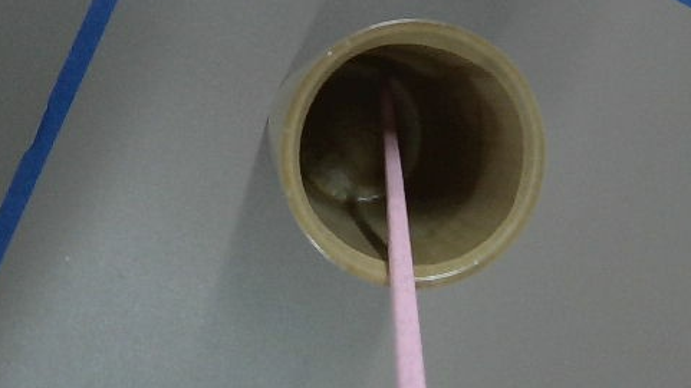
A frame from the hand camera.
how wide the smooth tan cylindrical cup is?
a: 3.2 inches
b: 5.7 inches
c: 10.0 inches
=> a
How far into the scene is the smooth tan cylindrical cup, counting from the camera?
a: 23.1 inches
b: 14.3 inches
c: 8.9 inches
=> c
